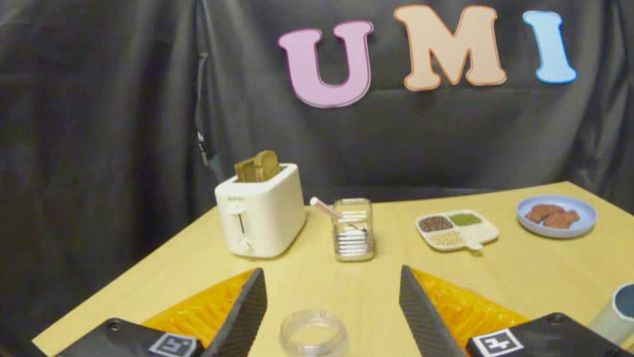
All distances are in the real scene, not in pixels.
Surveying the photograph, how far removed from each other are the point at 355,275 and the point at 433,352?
39.0 cm

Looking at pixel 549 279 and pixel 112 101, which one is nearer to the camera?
pixel 549 279

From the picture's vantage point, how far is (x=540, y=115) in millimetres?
727

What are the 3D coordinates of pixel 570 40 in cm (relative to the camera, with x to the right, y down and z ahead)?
(92.5, -57.3, 62.6)

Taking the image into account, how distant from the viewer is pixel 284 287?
1.455 ft

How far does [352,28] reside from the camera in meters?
0.754

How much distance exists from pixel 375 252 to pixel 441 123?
51.3cm

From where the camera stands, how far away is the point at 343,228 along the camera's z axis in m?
0.505

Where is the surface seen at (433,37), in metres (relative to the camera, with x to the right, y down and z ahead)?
(0.342, -0.483, 0.718)

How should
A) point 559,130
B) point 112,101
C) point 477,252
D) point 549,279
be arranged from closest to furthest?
point 549,279, point 477,252, point 112,101, point 559,130

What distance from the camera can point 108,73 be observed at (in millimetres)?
576

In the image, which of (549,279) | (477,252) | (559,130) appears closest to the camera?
(549,279)

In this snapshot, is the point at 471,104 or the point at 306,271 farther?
the point at 471,104

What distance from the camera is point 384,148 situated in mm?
845

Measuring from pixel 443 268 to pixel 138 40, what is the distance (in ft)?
3.256

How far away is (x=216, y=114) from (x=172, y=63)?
0.247 m

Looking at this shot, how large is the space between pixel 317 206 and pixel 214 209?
42.9 cm

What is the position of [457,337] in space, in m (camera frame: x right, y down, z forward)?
(0.047, 0.066, 0.079)

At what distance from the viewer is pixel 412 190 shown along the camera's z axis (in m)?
0.870

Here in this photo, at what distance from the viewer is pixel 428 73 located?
0.755 meters

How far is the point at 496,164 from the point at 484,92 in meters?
0.268

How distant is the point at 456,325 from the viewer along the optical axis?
8.7cm

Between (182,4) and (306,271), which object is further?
(182,4)
